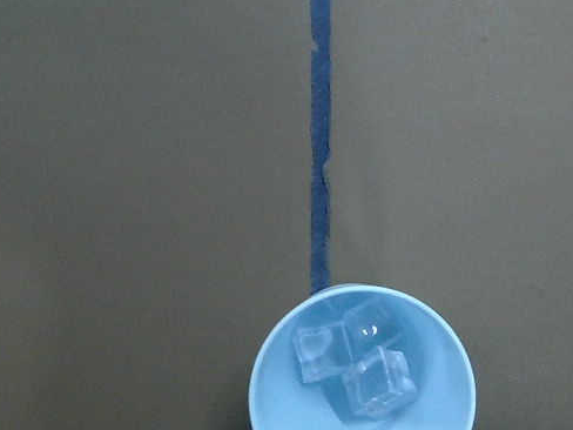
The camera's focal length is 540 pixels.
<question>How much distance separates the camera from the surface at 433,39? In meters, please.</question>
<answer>0.259 m</answer>
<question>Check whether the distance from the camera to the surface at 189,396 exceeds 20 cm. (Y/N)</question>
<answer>Y</answer>
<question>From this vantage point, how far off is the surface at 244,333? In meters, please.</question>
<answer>0.268 m</answer>
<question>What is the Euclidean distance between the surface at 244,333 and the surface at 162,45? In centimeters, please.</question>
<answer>14.6 cm</answer>
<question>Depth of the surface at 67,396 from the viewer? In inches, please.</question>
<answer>10.8 in</answer>
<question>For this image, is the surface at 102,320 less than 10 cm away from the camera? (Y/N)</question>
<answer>N</answer>
